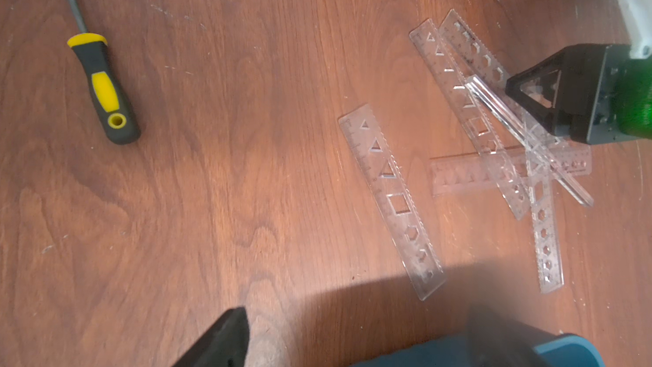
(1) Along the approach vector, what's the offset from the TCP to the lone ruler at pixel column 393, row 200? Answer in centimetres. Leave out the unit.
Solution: 14.1
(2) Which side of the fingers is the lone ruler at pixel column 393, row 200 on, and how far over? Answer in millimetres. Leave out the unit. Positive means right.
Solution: +27
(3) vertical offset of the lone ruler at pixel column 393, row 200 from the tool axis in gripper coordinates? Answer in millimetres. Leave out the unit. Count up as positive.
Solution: -65
